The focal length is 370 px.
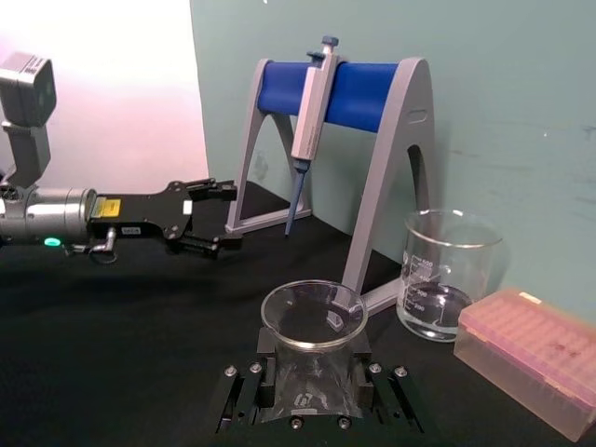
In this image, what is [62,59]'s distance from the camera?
0.855m

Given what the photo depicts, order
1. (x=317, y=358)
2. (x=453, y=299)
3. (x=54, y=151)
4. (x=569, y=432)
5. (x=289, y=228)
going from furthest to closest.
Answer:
(x=54, y=151), (x=289, y=228), (x=453, y=299), (x=569, y=432), (x=317, y=358)

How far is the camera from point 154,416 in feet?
0.997

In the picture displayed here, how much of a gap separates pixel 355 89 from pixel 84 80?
0.791m

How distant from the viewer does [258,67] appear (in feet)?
1.811

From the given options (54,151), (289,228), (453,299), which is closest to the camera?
(453,299)

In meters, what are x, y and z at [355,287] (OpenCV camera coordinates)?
(0.064, 0.068, 0.394)

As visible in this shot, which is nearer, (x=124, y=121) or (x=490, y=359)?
(x=490, y=359)

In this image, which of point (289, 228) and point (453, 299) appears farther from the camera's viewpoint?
point (289, 228)

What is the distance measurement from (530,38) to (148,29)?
88.9 cm

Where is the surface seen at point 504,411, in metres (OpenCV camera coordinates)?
(0.178, 0.160, 0.309)

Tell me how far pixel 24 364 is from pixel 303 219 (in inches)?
17.91

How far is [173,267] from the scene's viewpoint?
0.522 metres

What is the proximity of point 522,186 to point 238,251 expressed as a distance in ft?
1.250

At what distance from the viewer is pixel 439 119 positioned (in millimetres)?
430

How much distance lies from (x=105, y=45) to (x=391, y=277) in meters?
0.872

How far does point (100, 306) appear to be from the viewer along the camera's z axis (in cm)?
43.9

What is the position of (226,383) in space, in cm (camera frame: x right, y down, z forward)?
(-2.7, 6.3, 14.3)

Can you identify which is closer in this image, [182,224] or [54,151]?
[182,224]

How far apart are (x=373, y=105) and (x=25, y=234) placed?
0.360 meters

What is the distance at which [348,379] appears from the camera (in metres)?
0.154

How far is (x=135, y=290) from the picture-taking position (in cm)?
47.1

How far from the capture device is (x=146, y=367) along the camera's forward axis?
13.87 inches
